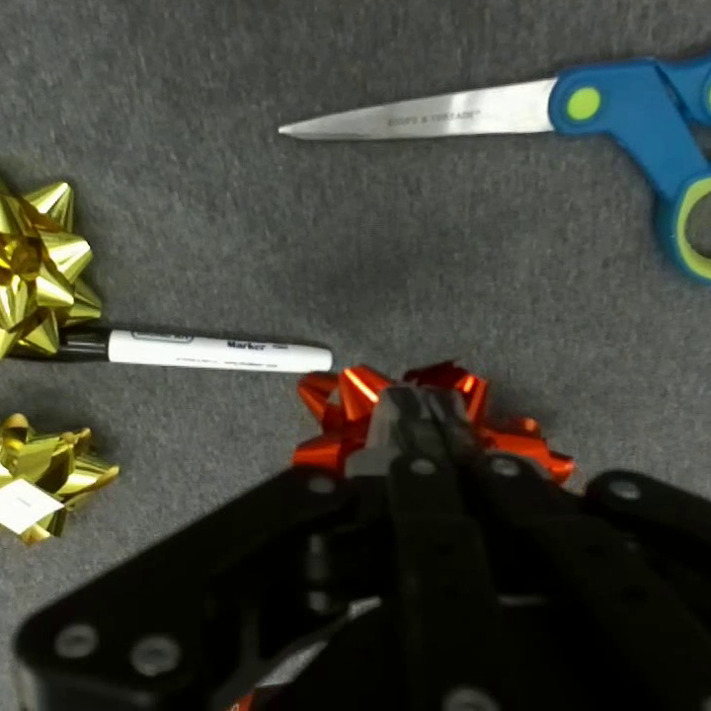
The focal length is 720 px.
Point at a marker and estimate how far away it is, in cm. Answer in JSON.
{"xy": [101, 344], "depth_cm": 27.6}
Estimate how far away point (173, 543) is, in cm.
10.3
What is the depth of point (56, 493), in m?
0.295
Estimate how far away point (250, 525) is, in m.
0.108
